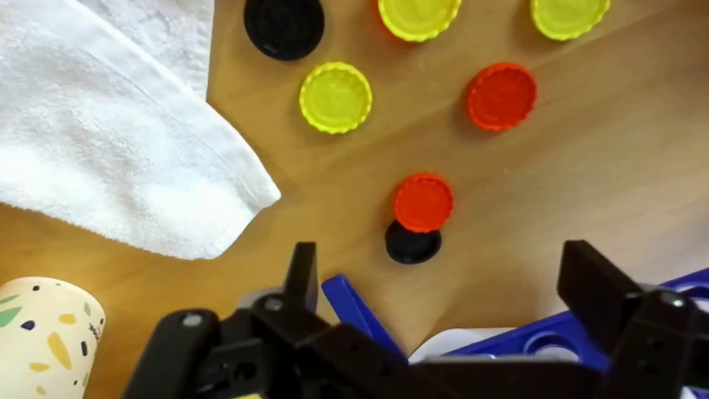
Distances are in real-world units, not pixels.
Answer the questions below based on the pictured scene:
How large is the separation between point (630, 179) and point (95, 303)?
31.5cm

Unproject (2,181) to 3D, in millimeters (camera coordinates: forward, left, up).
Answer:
(201, 155, 8)

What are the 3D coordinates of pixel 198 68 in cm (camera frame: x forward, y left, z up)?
(19.1, 6.6, 5.5)

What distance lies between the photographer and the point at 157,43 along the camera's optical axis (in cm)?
18.3

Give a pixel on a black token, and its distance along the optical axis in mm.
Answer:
[413, 245], 258 mm

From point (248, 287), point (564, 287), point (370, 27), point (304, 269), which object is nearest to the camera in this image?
point (304, 269)

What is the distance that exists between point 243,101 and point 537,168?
0.15m

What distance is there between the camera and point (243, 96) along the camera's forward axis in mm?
204

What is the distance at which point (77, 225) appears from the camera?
0.789ft

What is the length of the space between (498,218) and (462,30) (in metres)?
0.11

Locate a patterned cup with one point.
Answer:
(30, 346)

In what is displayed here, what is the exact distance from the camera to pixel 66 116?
19.2 cm

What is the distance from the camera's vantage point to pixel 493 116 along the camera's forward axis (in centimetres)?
21.3

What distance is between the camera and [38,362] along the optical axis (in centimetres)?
22.2

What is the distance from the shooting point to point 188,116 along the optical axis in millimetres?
198

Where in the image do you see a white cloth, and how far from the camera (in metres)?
[98, 116], 0.192 metres

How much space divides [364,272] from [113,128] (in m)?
0.16

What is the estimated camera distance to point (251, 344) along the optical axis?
0.366 feet

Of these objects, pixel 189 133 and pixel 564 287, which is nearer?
pixel 564 287

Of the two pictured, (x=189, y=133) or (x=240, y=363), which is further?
(x=189, y=133)
